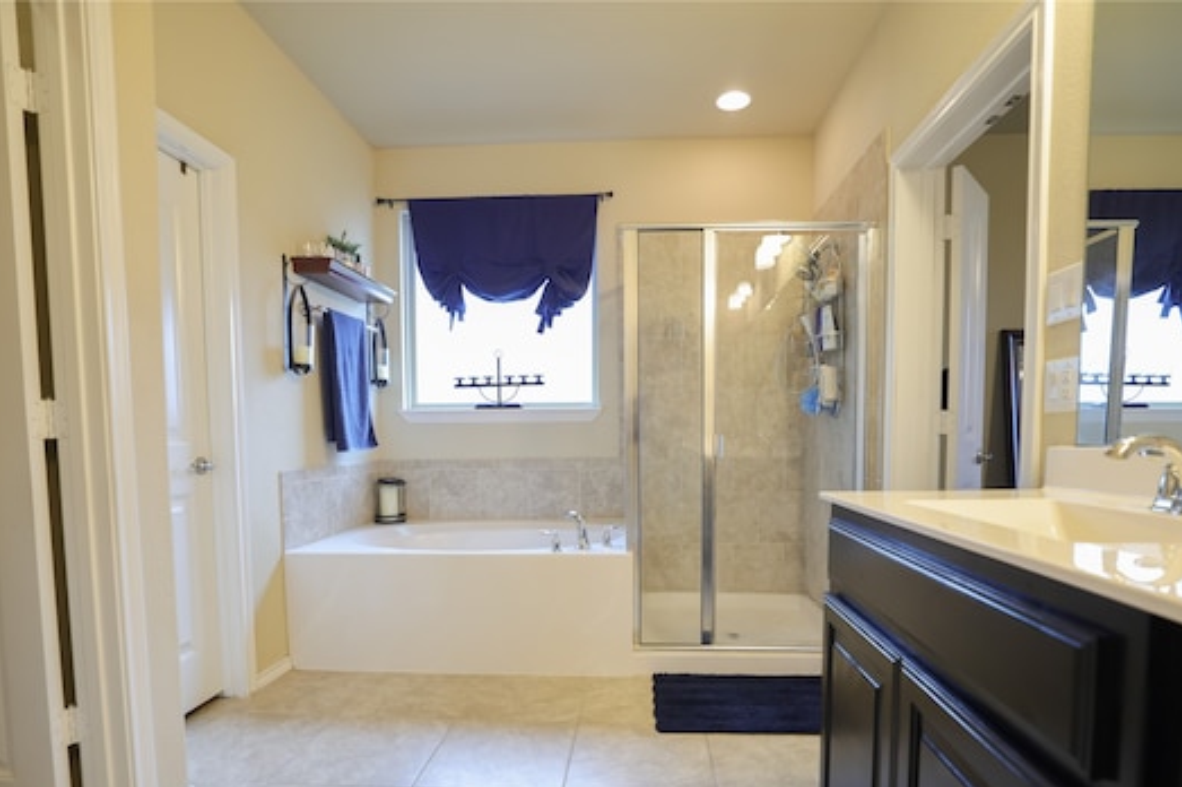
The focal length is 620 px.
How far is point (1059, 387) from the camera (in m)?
1.479
